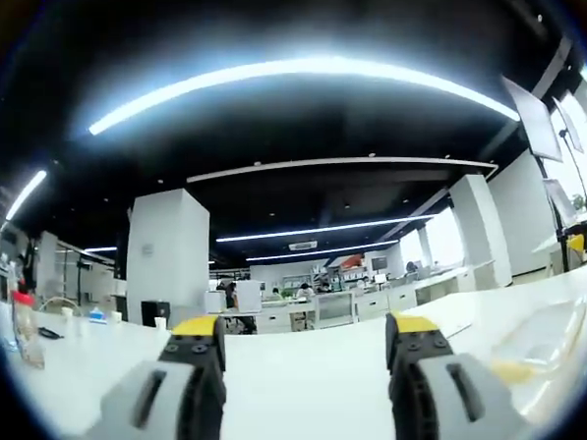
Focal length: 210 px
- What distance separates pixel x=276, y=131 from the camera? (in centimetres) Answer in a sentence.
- From where the picture was taken, pixel x=276, y=131 is about 234.7cm away.
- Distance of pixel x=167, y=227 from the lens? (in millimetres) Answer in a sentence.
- The estimated depth of pixel x=167, y=227 from the camera is 2575mm.
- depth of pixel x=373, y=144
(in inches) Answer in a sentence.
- Seen from the camera, pixel x=373, y=144 lies at a depth of 106.2in.
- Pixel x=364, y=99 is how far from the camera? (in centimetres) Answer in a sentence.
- In this image, the depth of pixel x=364, y=99 is roughly 197.5cm.
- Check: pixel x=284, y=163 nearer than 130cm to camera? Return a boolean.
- False
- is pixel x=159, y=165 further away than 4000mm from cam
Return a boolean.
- False
